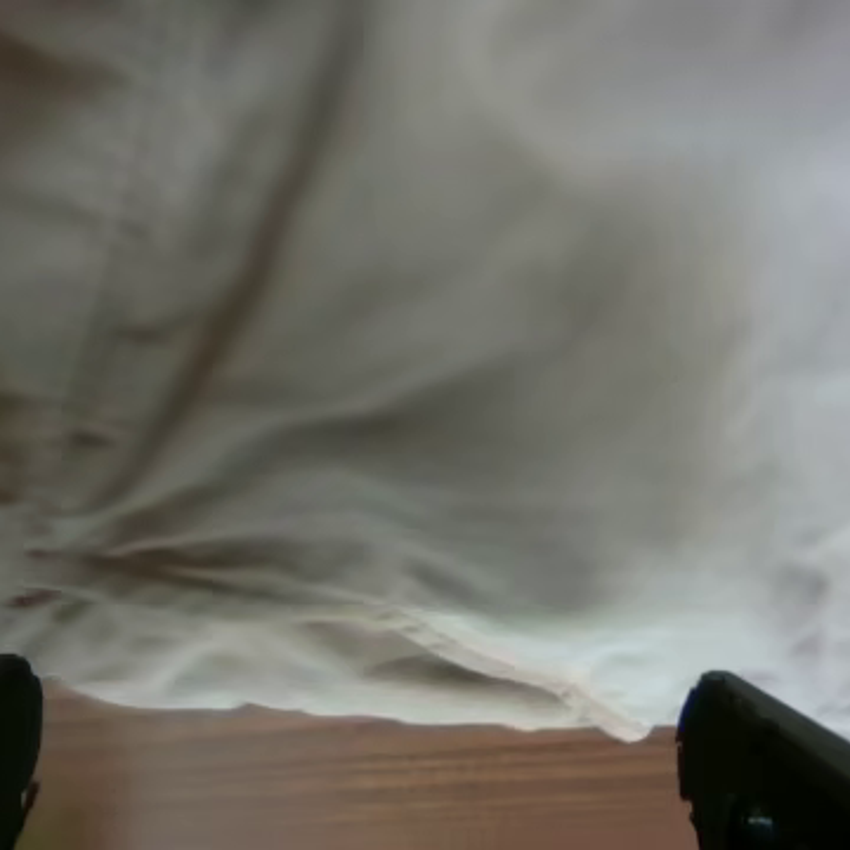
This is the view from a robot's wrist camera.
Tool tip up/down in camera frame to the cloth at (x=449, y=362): up
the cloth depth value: 5.2 inches
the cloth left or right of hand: right
